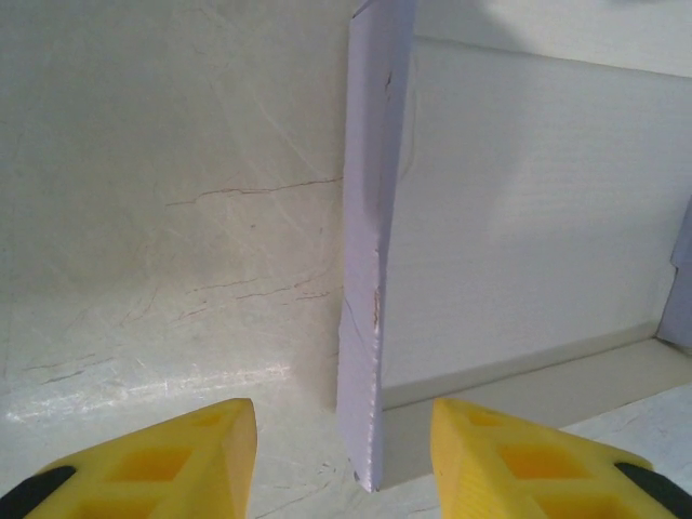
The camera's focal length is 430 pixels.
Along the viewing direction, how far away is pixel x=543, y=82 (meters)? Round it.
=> 0.15 meters
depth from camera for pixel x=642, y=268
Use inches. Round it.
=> 8 inches
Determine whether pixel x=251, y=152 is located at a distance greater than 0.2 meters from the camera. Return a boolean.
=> false
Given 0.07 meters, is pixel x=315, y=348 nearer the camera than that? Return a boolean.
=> false
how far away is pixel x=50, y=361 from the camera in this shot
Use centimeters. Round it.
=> 11 centimeters
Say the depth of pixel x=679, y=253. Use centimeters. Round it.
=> 22 centimeters
